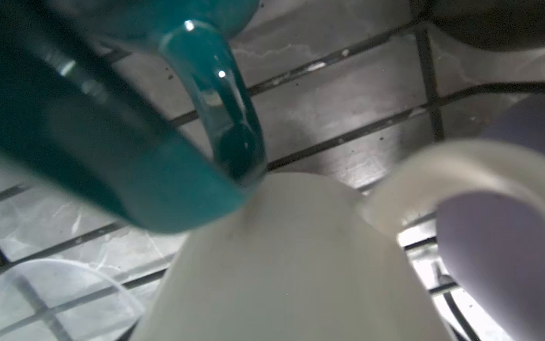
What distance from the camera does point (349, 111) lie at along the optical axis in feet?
0.358

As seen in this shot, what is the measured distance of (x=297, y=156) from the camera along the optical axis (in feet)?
0.383

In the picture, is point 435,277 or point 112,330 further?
point 112,330

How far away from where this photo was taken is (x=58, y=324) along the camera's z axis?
15.6cm

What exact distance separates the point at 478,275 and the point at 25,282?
21.2 cm

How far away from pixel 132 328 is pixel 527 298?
0.375ft

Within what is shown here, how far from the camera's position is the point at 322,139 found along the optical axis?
114mm

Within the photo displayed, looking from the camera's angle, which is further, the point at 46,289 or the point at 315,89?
the point at 46,289

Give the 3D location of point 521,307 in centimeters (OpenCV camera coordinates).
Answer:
(6.8, 3.5, 6.5)

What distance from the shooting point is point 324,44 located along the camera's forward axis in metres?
0.102

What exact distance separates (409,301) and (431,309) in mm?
20

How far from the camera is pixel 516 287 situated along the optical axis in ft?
0.214

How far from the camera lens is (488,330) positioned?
0.138 metres

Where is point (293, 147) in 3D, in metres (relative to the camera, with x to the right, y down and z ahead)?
(0.010, -0.010, 0.116)

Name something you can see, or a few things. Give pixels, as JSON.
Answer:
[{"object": "cream mug", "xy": [291, 292]}, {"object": "dark green mug", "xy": [81, 94]}, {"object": "clear glass", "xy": [42, 292]}]

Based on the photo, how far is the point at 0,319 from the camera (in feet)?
0.520

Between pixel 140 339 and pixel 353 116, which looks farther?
pixel 353 116

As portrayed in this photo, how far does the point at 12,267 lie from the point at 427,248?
21.6cm
